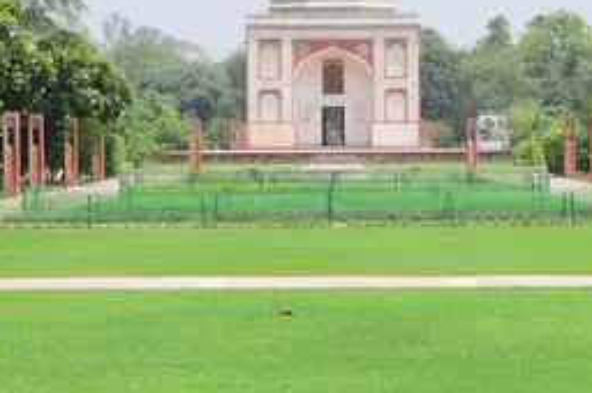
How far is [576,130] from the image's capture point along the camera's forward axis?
253 feet

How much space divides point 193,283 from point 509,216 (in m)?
15.5

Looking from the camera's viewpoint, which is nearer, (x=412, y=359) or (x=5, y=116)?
(x=412, y=359)

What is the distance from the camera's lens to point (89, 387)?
1196 cm

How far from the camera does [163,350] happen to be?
14.0 meters

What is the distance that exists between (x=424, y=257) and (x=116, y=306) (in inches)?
314

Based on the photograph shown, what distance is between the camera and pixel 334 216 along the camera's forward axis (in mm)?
35151

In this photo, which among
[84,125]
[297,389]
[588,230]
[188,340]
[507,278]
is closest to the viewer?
[297,389]

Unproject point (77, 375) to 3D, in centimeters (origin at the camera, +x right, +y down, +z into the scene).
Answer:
(-141, 116, 1253)

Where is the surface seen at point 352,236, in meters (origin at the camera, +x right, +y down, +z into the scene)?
(0.90, 0.64, 30.78)

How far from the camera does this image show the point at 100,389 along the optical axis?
11.8m

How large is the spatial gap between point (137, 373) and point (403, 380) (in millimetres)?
1762

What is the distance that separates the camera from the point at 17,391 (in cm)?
1176

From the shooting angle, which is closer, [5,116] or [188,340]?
[188,340]

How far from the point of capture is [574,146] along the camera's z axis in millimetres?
74556

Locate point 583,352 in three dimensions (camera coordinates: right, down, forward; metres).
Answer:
(2.04, 1.11, 13.64)

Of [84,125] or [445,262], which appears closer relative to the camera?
[445,262]

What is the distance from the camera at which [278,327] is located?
614 inches

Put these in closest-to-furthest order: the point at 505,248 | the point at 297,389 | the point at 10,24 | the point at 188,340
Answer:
1. the point at 297,389
2. the point at 188,340
3. the point at 505,248
4. the point at 10,24

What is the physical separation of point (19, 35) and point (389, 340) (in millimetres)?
37806

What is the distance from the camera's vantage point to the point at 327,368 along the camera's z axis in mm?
12787

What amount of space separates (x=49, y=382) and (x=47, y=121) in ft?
177

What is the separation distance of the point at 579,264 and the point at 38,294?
737 centimetres
